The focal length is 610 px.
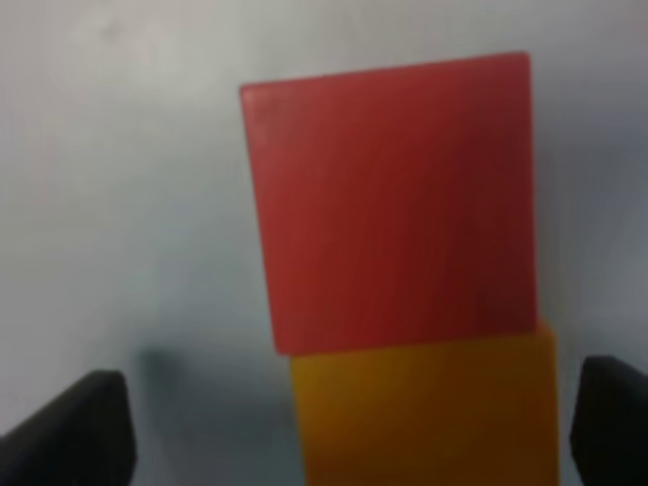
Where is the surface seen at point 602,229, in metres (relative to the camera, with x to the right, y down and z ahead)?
(0.057, -0.004, 0.124)

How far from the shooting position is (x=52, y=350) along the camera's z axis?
0.125 metres

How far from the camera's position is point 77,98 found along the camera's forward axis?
0.115 metres

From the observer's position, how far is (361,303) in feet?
0.306

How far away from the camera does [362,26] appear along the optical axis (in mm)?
114

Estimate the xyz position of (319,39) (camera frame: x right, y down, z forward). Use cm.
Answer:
(0.0, -3.9, 11.4)

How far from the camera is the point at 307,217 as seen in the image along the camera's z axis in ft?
0.296

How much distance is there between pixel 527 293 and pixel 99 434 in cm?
7.4

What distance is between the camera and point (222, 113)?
0.116 meters

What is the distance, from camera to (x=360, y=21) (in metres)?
0.114

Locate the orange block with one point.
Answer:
(425, 406)

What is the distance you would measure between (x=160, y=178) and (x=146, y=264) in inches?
0.69

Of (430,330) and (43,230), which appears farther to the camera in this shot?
(43,230)

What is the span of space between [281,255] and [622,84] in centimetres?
7.6

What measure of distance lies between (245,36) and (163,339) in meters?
0.062

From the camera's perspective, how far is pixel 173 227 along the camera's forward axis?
12.1 centimetres

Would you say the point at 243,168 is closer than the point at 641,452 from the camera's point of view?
No
